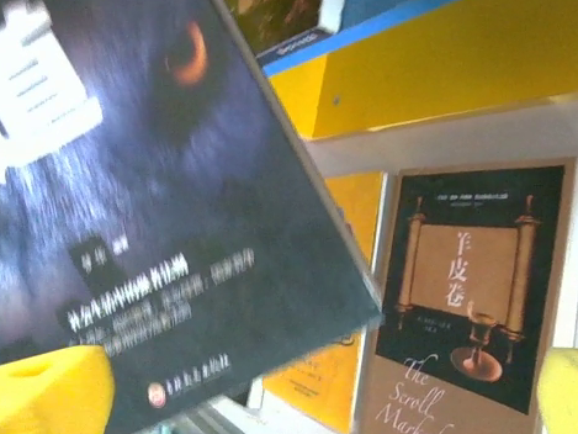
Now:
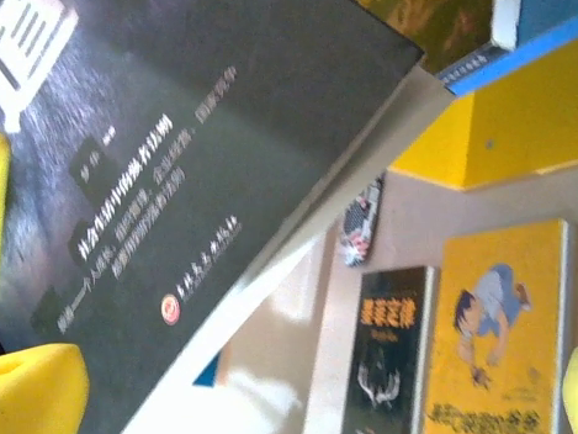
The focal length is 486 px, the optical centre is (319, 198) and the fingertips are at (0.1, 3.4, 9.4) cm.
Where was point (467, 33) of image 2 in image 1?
[304, 12]
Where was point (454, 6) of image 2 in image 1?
out of view
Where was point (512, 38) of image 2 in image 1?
[336, 24]
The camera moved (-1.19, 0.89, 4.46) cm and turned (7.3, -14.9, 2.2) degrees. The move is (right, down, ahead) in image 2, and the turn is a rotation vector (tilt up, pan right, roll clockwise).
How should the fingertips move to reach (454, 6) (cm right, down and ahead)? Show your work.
Match in image 1: out of view, so can't triangulate
Estimated depth ≈ 24.9 cm
Right of the camera = (x − centre x) × depth / focal length = (454 − 319) × 24.9 / 486 = 6.9 cm
Down from the camera = (y − centre y) × depth / focal length = (6 − 198) × 24.9 / 486 = -9.8 cm
From the fingertips = (right, down, depth) − fingertips = (6.9, -9.8, 24.9) − (0.1, 3.4, 9.4) = (6.8, -13.2, 15.5) cm
If I closed now, would that point be between the fingertips? no
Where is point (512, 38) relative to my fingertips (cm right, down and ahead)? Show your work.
Match in image 1: (336, 24)
Lens distortion: small
With the camera's turn undone = (336, 24) rotated by (-7.3, 14.9, -2.2) degrees = (458, 83)
Disparity in x = 458 − 512 = -54 px
Pixels from centre = 458 − 319 = 139 px
Depth = (focal length × move right − pixels from centre × move ahead) / disparity = (486 × (-1.19) − 139 × 4.46) / (-54) = (-578.34 − 619.94) / (-54) = -1198.28 / (-54) = 22.2 cm
Right of the camera = (x − centre x) × depth / focal length = (512 − 319) × 22.2 / 486 = 8.8 cm
Down from the camera = (y − centre y) × depth / focal length = (38 − 198) × 22.2 / 486 = -7.3 cm
From the fingertips = (right, down, depth) − fingertips = (8.8, -7.3, 22.2) − (0.1, 3.4, 9.4) = (8.7, -10.7, 12.8) cm
If I closed now, would that point be between the fingertips? no
